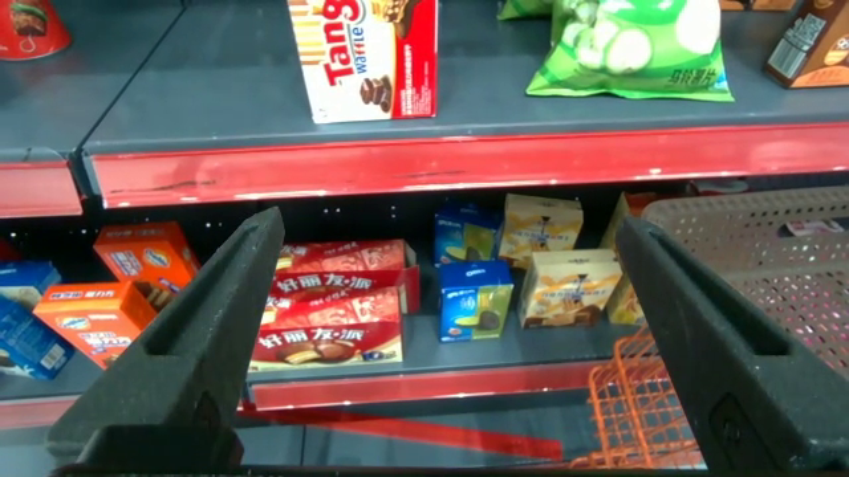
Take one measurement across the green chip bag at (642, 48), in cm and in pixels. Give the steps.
Physical size ≈ 13.0 cm
Edges: (553, 45), (720, 51)
Size in pixels = √((720 - 553)² + (51 - 45)²) = 167 px
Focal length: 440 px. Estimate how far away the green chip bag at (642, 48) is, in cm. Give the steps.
Distance from the camera = focal length × physical size / size in pixels = 440 × 13.0 / 167 = 34.3 cm
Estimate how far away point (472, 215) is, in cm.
63.9
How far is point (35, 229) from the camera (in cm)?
71.3
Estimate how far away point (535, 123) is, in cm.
31.4
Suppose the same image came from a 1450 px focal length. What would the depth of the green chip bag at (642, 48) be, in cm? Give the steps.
Distance from the camera = focal length × physical size / size in pixels = 1450 × 13.0 / 167 = 112.9 cm
